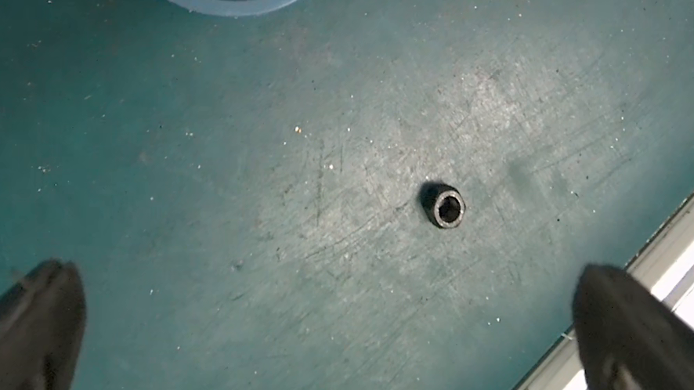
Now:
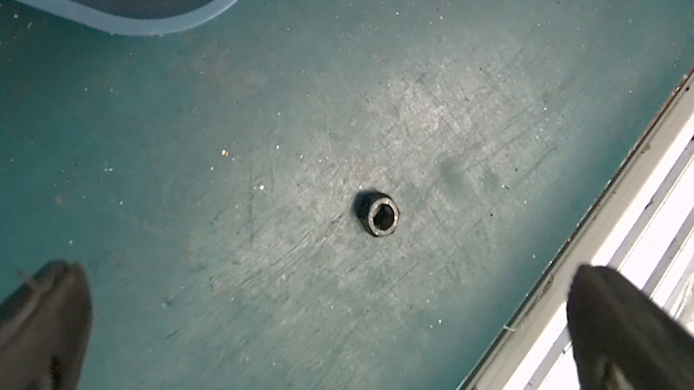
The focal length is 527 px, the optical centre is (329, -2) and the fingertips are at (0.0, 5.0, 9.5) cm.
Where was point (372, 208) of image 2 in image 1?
[438, 199]
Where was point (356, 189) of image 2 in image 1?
[422, 179]
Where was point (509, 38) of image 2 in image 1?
[589, 42]
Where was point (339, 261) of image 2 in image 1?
[402, 247]
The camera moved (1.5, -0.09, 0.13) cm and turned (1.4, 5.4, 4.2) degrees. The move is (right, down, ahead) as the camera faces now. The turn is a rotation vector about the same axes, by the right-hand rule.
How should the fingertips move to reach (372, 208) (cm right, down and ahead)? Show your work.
Same point in image 1: (438, 199)
Lens distortion: small
Corrected for the turn = (438, 199) rotated by (-1.4, -5.4, -4.2) degrees = (403, 204)
Parallax in x = 403 - 372 = 31 px
Pixels from centre = 403 - 329 = 74 px
Depth = (focal length · move right - pixels from centre · move ahead) / parallax = (527 · 1.5 - 74 · 0.13) / 31 = (790.5 - 9.62) / 31 = 780.88 / 31 = 25.2 cm
Right of the camera ≈ 2.1 cm
Down from the camera ≈ 9.4 cm
Offset = (right, down, depth) - fingertips = (2.1, 9.4, 25.2) - (0.0, 5.0, 9.5) = (2.1, 4.4, 15.7) cm
Would the fingertips close on that exact spot? no
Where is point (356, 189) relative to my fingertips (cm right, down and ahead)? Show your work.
Same point in image 1: (422, 179)
Lens distortion: small
Corrected for the turn = (422, 179) rotated by (-1.4, -5.4, -4.2) degrees = (385, 186)
Parallax in x = 385 - 356 = 29 px
Pixels from centre = 385 - 329 = 56 px
Depth = (focal length · move right - pixels from centre · move ahead) / parallax = (527 · 1.5 - 56 · 0.13) / 29 = (790.5 - 7.28) / 29 = 783.22 / 29 = 27.0 cm
Right of the camera ≈ 1.4 cm
Down from the camera ≈ 9.2 cm
Offset = (right, down, depth) - fingertips = (1.4, 9.2, 27.0) - (0.0, 5.0, 9.5) = (1.4, 4.2, 17.5) cm
Would the fingertips close on that exact spot? no
